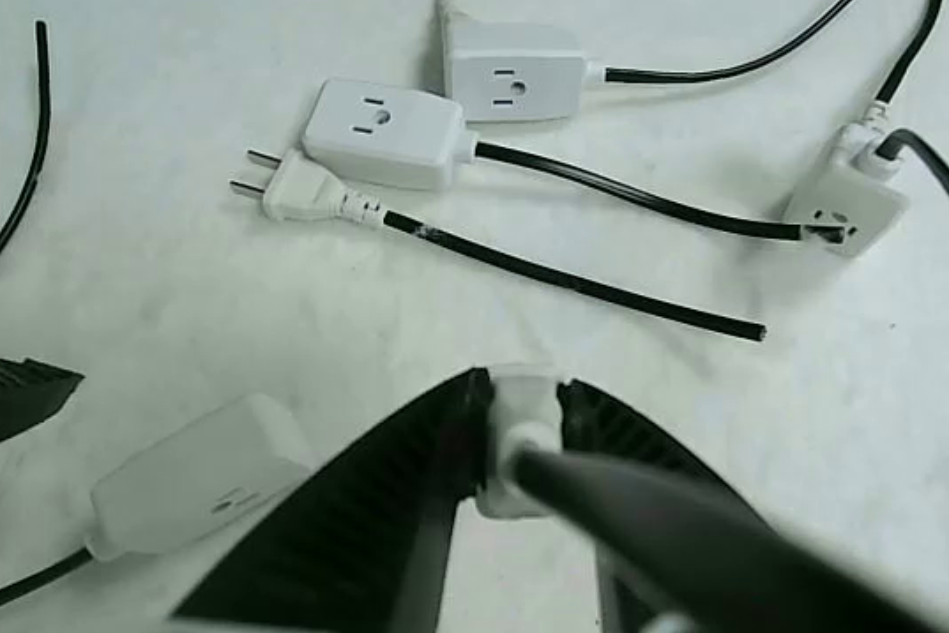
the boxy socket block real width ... 3 centimeters.
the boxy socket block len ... 5 centimeters.
